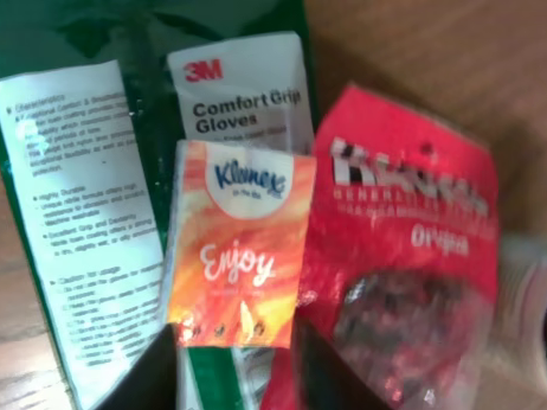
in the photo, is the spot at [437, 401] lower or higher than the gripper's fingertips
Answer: Lower
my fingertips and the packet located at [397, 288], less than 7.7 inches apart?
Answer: Yes
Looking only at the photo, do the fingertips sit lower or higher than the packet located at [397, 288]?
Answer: Lower
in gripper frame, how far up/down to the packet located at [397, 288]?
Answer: Down by 0.8 inches
